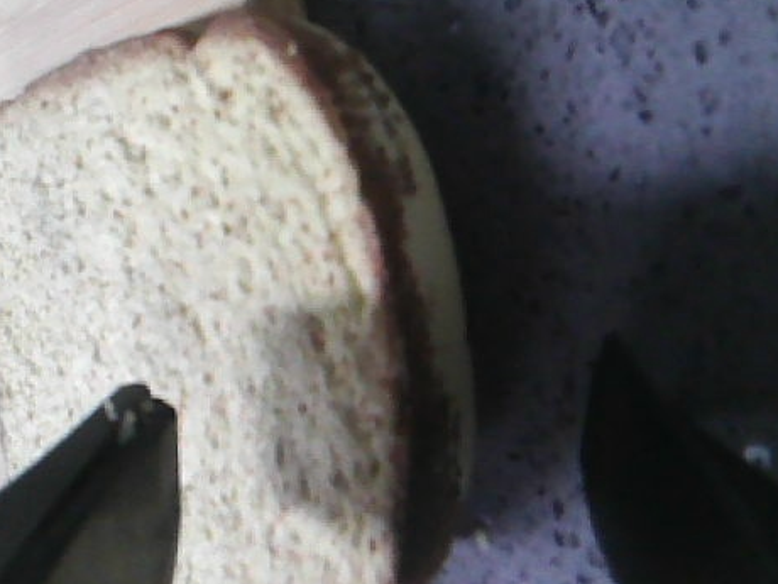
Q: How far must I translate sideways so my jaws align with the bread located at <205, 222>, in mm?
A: Left by 29 millimetres.
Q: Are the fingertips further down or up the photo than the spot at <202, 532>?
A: Up.
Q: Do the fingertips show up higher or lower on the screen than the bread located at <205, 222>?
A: Lower.
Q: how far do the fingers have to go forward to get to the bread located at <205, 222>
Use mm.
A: 35 millimetres.
